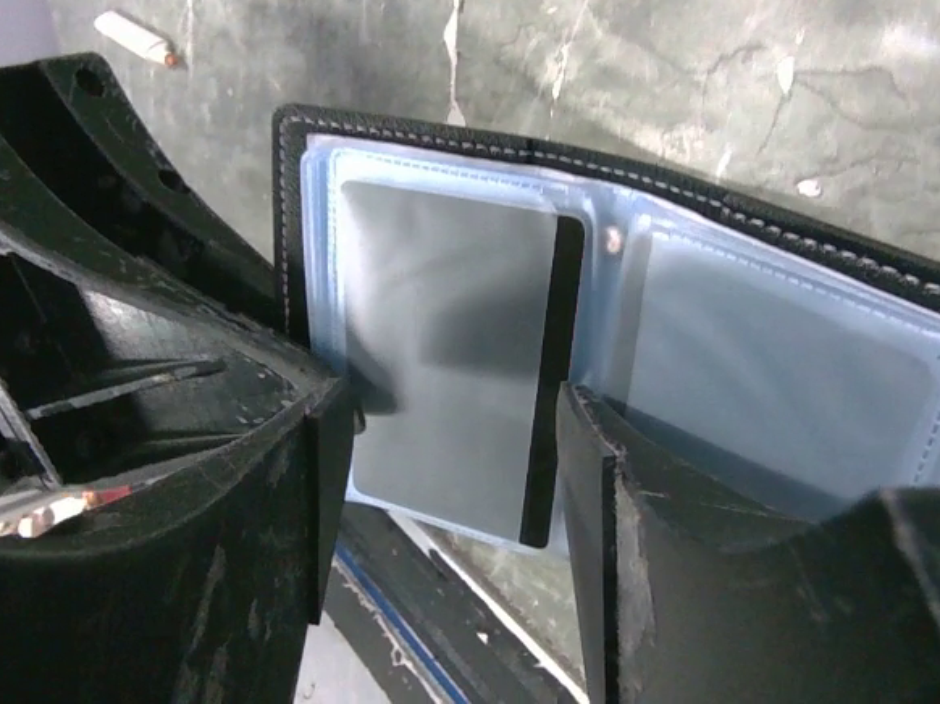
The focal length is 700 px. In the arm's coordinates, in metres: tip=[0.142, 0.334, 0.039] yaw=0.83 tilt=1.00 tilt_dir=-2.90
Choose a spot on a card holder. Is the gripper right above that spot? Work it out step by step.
Card holder: pixel (504, 264)
Where the gripper would land: (489, 388)
Error right in the image ≈ 0.003 m
Error up in the image ≈ 0.030 m
Image right, in the arm's axes = (cos(yaw), sin(yaw)) = (cos(0.83), sin(0.83)) = (0.675, 0.738)
Image up, in the arm's axes = (-sin(yaw), cos(yaw)) = (-0.738, 0.675)
Move = error right × image right + error up × image up = 0.003 × (0.675, 0.738) + 0.030 × (-0.738, 0.675) = (-0.020, 0.022) m
New position = tip + move = (0.142, 0.334) + (-0.020, 0.022) = (0.122, 0.356) m
Length of the move = √((-0.020)² + 0.022²) = 0.030 m
Lined up (within 0.02 m)? 0.030 ≥ 0.02, so no
